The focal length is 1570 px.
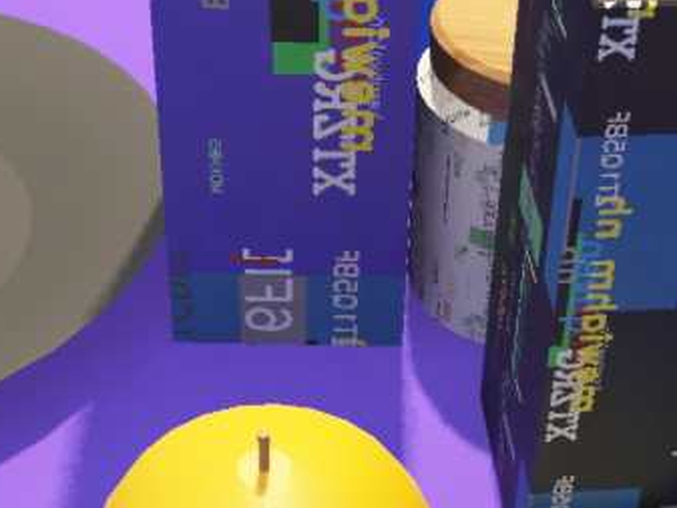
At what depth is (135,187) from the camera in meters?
0.489

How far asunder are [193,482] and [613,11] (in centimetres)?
12.7

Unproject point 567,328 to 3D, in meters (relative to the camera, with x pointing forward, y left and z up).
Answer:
(0.340, -0.049, -0.016)

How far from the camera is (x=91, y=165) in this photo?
1.664 feet

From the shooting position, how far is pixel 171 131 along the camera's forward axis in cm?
41.2

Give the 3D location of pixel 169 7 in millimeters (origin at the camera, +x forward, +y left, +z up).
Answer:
(388, 42, 61)

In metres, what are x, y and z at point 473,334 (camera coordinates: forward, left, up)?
(0.453, -0.039, -0.023)

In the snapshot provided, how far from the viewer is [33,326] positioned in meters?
0.442

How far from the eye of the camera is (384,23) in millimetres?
390

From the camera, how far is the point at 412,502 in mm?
337

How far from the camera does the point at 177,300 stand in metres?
0.450

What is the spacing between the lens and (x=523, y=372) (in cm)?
37.6

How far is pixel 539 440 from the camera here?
1.186ft
